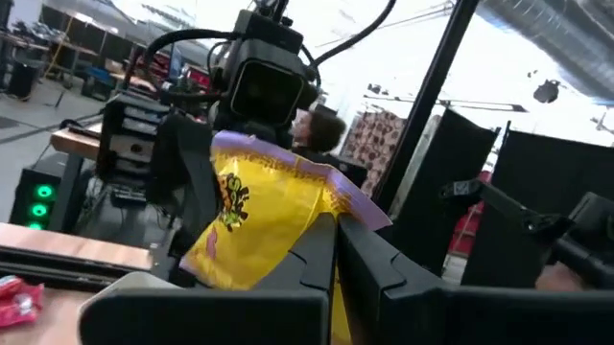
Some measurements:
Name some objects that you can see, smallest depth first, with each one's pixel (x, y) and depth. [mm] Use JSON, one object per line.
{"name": "black curtain", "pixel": [545, 174], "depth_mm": 1468}
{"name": "black computer tower", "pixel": [37, 188], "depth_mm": 1744}
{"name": "black curtain", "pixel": [459, 149], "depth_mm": 2233}
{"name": "black curtain", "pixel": [56, 19], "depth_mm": 4495}
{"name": "black curtain", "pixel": [92, 37], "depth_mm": 4559}
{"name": "black curtain", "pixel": [118, 49], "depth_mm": 4623}

